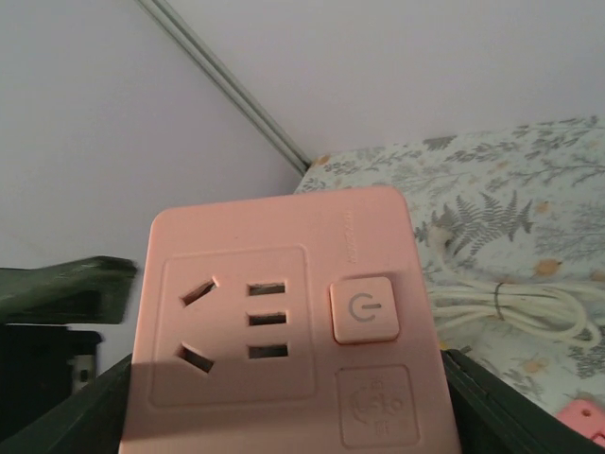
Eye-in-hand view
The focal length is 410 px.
In this image, the spot at (443, 318) is behind the spot at (241, 208) by roughly 35.0 centimetres.
The spot at (572, 260) lies at roughly 41.3 centimetres from the camera.
Out of the spot at (365, 343) and the spot at (374, 34), the one further from the camera is the spot at (374, 34).
